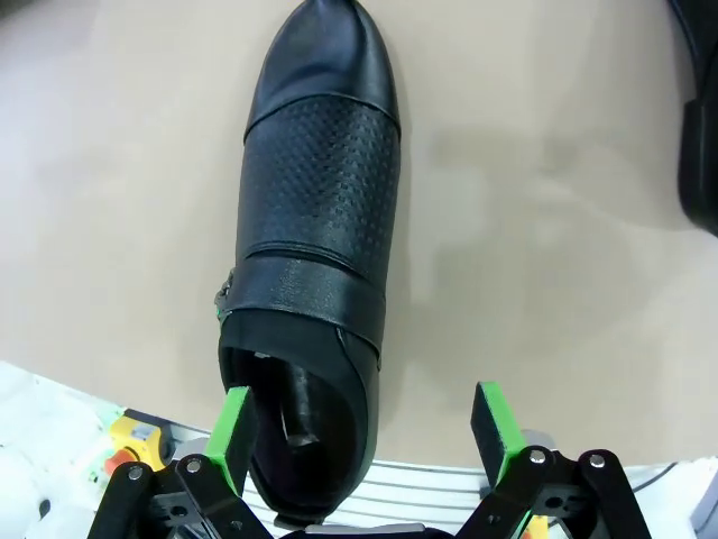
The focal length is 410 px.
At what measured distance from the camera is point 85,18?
0.223m

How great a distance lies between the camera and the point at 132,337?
0.945ft

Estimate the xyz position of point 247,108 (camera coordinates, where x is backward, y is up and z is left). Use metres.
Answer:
(-0.224, 0.102, 0.067)

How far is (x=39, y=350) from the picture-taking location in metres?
0.325

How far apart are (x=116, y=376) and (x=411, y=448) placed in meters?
0.254

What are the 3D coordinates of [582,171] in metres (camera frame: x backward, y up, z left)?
(-0.198, 0.060, -0.125)

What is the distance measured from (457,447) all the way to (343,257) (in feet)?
0.562

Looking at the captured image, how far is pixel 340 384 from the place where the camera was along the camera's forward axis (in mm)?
156

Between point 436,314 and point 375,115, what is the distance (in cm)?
11.9

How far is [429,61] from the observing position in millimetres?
199

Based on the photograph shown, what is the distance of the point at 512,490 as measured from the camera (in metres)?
0.079

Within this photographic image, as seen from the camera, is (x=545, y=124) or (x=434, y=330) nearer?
(x=545, y=124)

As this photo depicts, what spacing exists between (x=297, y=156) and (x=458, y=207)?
0.094 metres

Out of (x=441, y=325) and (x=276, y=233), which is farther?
(x=441, y=325)

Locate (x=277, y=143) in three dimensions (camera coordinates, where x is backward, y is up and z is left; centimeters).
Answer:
(-18.1, 6.3, 3.8)

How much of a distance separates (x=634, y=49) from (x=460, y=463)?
0.292m

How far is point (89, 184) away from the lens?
26.0 cm

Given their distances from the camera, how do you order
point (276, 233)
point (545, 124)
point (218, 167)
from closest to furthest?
point (276, 233)
point (545, 124)
point (218, 167)

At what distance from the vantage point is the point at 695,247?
192 mm

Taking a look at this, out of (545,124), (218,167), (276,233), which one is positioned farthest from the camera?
(218,167)

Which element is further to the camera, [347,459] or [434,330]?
[434,330]

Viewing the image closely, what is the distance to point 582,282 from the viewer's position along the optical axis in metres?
0.214

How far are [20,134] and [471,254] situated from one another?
1.298 ft
